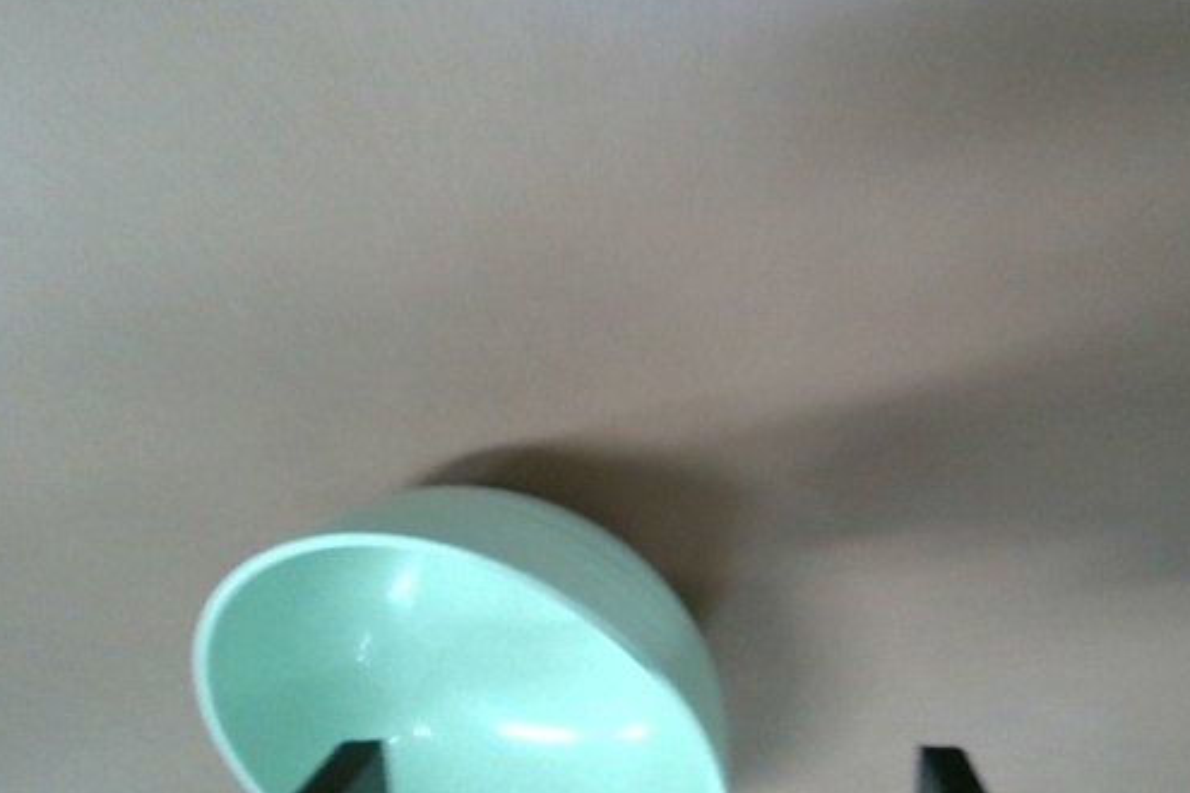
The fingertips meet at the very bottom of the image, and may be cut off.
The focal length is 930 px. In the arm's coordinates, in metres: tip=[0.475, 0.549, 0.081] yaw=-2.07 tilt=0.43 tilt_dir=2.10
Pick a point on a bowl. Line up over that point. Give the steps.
Bowl: at (467, 738)
Where the gripper would land: (753, 514)
Error right in the image ≈ -0.079 m
Error up in the image ≈ -0.073 m
Image right, in the arm's axes = (cos(yaw), sin(yaw)) = (cos(-2.07), sin(-2.07)) = (-0.479, -0.878)
Image up, in the arm's axes = (-sin(yaw), cos(yaw)) = (0.878, -0.479)
Move = error right * image right + error up * image up = -0.079 * (-0.479, -0.878) + (-0.073) * (0.878, -0.479) = (-0.026, 0.104) m
New position = tip + move = (0.475, 0.549) + (-0.026, 0.104) = (0.449, 0.653) m
Length of the move = sqrt((-0.026)^2 + 0.104^2) = 0.107 m
Lined up before the move (within 0.02 m)? 0.107 >= 0.02, so no
